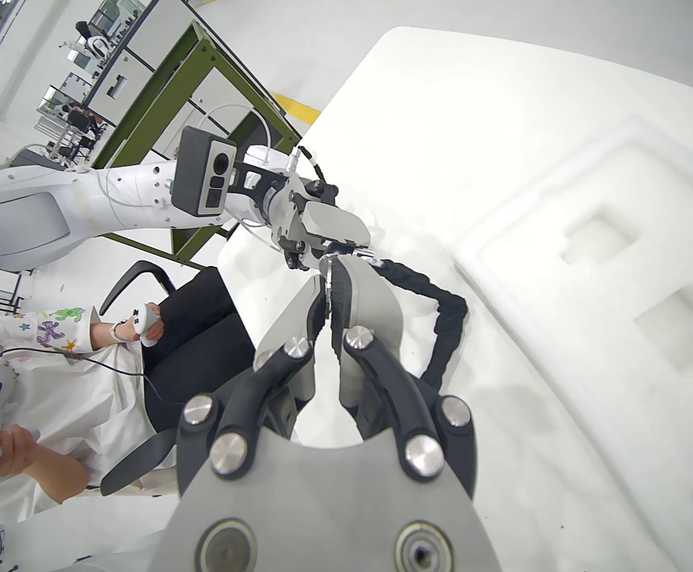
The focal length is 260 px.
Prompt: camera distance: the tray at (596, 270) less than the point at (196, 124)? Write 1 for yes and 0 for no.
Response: 1

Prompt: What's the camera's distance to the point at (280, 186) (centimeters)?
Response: roughly 28.7 cm

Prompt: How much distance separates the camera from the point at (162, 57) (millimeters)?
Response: roughly 1261 mm

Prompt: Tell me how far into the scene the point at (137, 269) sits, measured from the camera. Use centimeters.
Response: roughly 76.2 cm

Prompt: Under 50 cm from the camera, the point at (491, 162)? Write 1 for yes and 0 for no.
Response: 1

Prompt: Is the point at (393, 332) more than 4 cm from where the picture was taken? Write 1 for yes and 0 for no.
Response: 1

